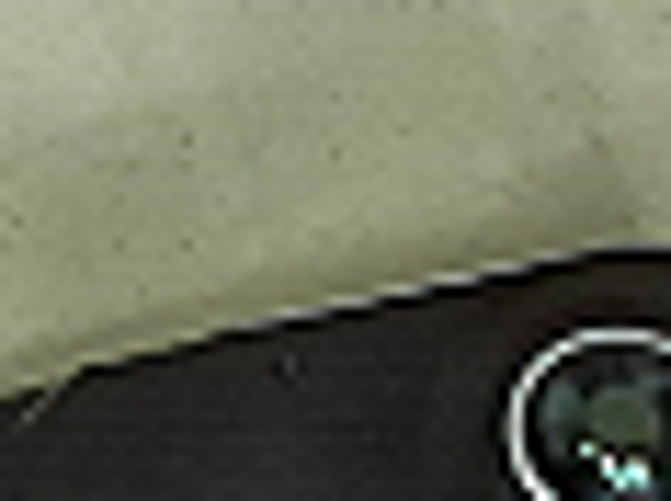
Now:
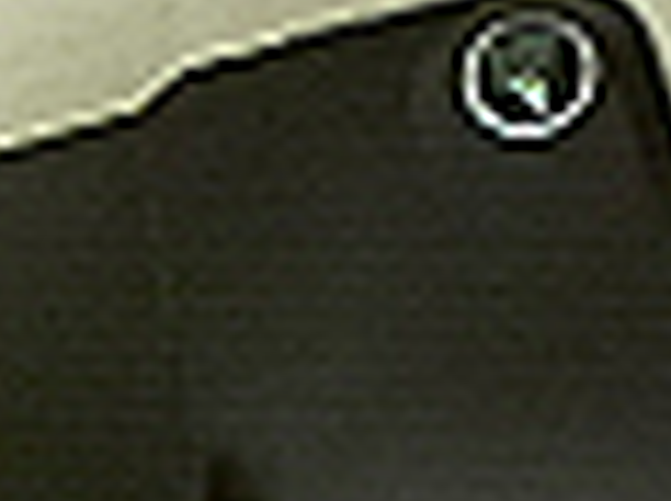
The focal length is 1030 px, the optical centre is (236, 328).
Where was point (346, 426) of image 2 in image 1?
out of view
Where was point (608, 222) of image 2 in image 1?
out of view
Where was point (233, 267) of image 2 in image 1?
out of view
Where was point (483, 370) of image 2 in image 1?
out of view
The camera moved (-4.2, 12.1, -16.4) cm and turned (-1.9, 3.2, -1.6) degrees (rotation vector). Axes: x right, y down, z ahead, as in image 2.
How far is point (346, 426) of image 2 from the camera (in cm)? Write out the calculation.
Same point in image 1: out of view, so can't triangulate
Depth: about 41.8 cm
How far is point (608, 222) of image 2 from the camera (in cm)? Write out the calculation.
Same point in image 1: out of view, so can't triangulate
Depth: about 41.0 cm
